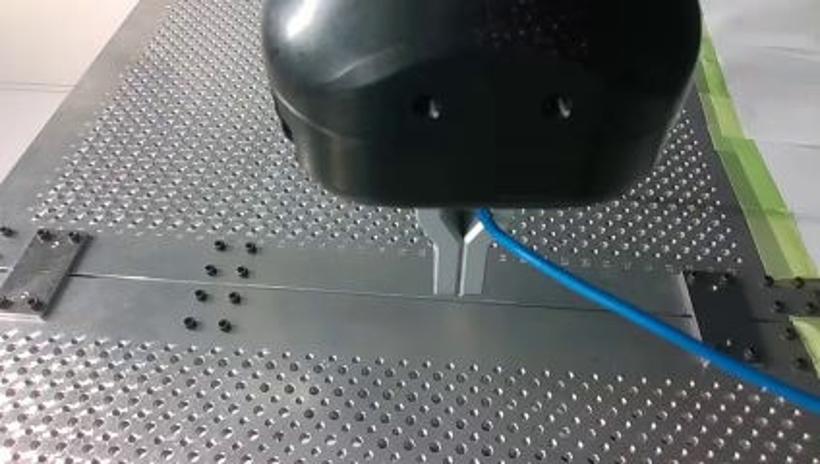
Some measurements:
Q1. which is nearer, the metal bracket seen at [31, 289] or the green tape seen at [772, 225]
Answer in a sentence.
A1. That would be the metal bracket.

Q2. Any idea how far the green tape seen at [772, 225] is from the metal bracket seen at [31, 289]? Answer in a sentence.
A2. My estimate is 72.3 centimetres.

